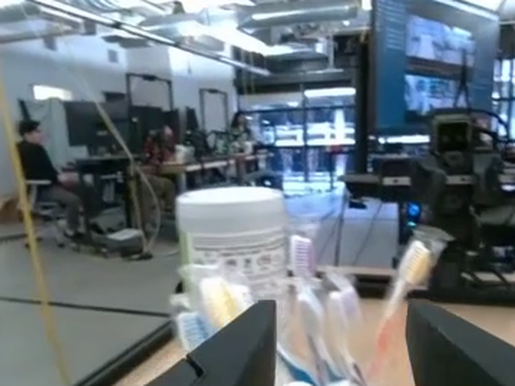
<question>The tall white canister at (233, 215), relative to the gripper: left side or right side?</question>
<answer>I'd say left.</answer>
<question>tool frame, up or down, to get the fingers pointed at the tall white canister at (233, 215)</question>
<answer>It's down in the gripper's frame.</answer>
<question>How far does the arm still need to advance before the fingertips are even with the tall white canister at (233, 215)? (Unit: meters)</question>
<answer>Something like 0.286 m.</answer>
